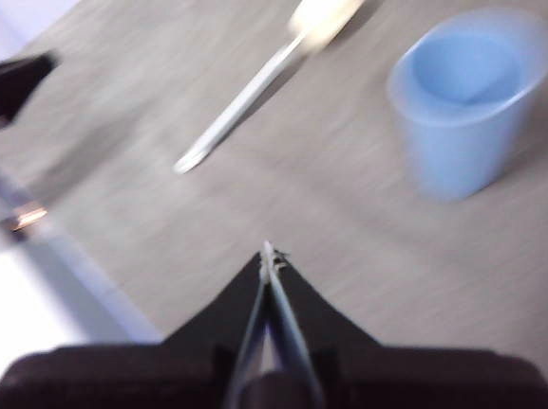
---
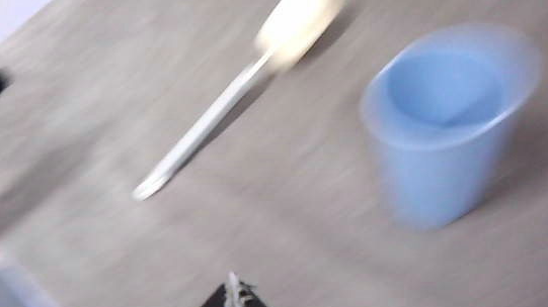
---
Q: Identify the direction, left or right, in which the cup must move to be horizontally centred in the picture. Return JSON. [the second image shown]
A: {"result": "left"}
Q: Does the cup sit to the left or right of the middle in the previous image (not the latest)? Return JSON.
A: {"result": "right"}
